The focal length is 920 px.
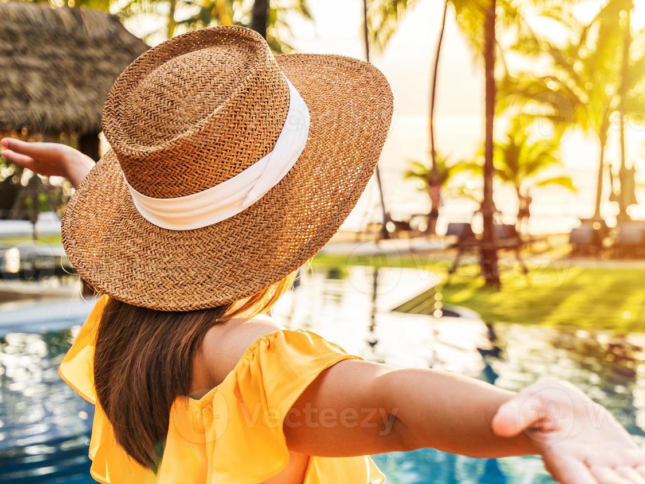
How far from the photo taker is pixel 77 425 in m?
6.35

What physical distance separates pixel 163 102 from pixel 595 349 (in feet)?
23.8

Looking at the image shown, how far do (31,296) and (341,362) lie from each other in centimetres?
1120

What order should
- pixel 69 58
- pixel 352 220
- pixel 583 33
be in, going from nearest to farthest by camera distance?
pixel 69 58
pixel 583 33
pixel 352 220

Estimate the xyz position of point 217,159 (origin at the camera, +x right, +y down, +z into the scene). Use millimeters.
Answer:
(-150, -120, 1381)

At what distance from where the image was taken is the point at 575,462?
84 cm

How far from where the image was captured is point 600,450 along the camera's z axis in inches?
34.2

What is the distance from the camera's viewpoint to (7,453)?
5.79 m

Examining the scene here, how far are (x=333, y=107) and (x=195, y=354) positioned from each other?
53cm

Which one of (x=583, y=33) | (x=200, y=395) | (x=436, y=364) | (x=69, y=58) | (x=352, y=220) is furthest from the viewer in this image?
(x=352, y=220)

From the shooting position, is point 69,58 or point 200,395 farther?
point 69,58

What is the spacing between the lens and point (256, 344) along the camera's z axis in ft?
4.17

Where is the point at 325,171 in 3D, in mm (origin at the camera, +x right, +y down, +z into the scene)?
(6, -115, 1525)

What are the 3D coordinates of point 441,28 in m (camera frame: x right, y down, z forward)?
(2.98, -5.35, 23.06)

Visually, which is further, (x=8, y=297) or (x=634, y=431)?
(x=8, y=297)

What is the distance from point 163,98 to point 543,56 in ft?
86.0

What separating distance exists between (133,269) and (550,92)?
86.0 ft

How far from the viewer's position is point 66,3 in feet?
76.4

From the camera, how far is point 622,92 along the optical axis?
21011 millimetres

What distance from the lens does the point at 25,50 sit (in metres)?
11.4

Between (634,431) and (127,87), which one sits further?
(634,431)

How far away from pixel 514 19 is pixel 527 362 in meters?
16.1

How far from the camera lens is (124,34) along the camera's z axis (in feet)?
41.0
